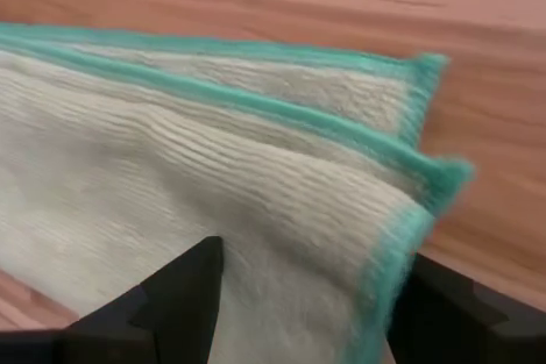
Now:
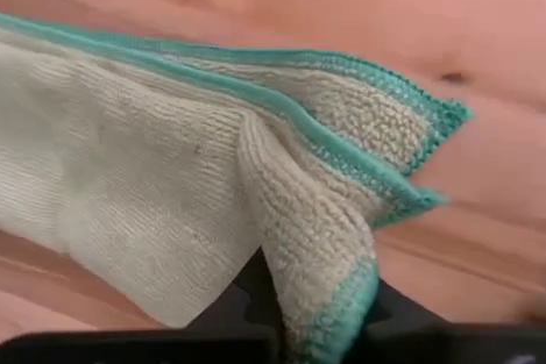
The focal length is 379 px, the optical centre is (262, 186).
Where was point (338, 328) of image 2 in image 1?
on the gripper
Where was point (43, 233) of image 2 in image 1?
hidden
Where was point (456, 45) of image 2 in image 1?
out of view
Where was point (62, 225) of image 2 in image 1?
hidden
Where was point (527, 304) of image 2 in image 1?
out of view
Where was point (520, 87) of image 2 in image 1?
out of view
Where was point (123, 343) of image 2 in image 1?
on the gripper
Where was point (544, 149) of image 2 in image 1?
out of view
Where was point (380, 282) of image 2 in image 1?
on the gripper
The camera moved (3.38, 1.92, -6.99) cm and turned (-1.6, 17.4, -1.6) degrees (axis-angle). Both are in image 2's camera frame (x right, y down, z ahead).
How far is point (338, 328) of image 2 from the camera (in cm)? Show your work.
In image 1: it moves with the camera, so can't triangulate
Depth by eye ≈ 6.7 cm
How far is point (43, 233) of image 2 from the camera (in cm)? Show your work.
In image 1: hidden, so can't triangulate
Depth by eye ≈ 19.5 cm
